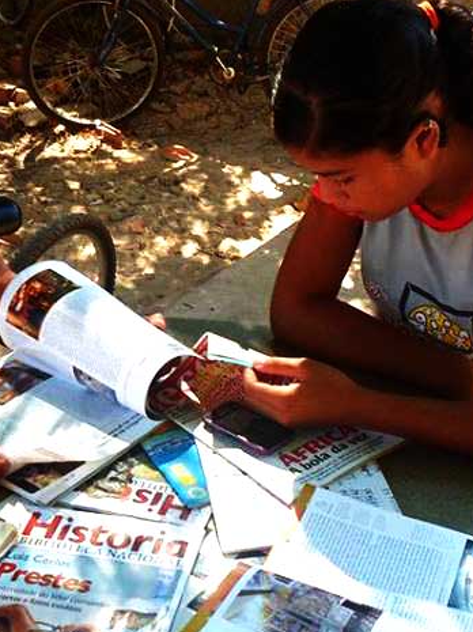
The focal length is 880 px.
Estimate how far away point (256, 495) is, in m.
1.366
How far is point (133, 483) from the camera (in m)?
1.384
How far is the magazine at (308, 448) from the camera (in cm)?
147.2
